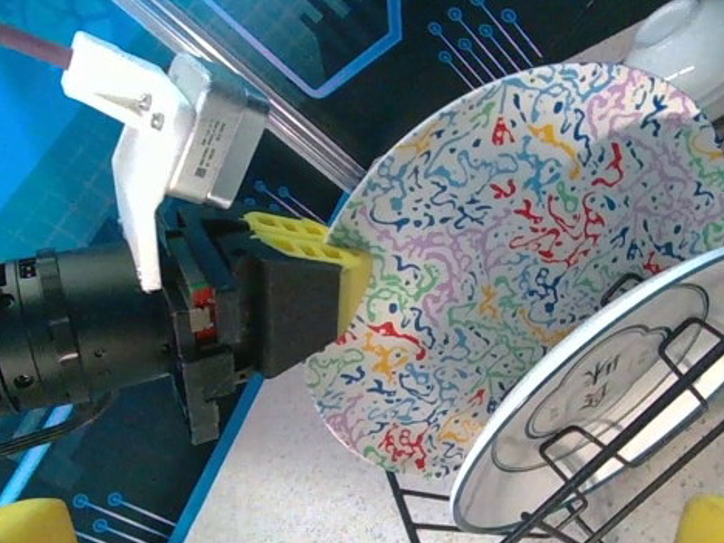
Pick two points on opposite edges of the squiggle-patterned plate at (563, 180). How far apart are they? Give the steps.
Actual size ≈ 22.3 cm
Edge pixels: (316, 400), (679, 92)
Size in pixels = √((679 - 316)² + (400 - 92)²) = 476 px
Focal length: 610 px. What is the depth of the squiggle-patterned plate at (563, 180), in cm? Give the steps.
Distance from the camera = focal length × actual size / size in pixels = 610 × 22.3 / 476 = 28.6 cm
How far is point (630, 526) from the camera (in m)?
0.354
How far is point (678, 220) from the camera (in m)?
0.315
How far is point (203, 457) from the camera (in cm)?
89.2
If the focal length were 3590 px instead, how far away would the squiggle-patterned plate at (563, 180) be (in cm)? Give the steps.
Distance from the camera = focal length × actual size / size in pixels = 3590 × 22.3 / 476 = 168.2 cm
